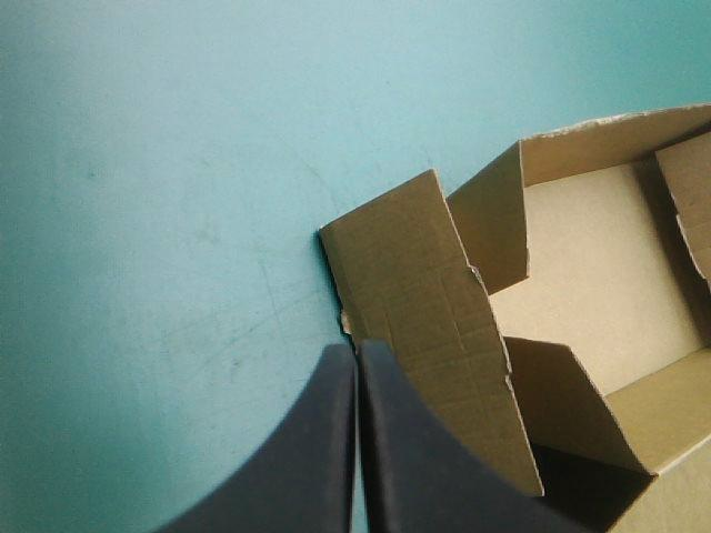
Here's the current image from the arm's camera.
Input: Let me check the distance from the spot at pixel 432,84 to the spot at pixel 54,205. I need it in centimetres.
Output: 30.4
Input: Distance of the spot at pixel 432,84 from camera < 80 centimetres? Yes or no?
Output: yes
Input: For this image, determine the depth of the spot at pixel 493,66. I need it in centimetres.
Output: 50.5
